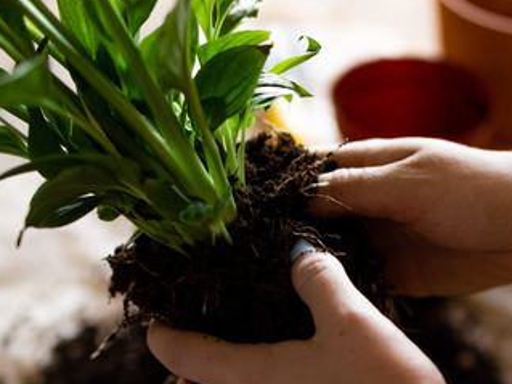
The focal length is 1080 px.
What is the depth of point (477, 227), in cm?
51.8
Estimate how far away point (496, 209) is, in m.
0.51
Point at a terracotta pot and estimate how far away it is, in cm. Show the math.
Pixel: (413, 102)
Opposite edges: (334, 95), (495, 110)
Span in the image = sqrt((495 - 334)**2 + (110 - 95)**2) = 162 px
Real span ~ 10.8 cm
Distance from the camera = focal length * real span / span in the image = 1080 * 10.8 / 162 = 72.0 cm
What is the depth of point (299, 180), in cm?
50.0
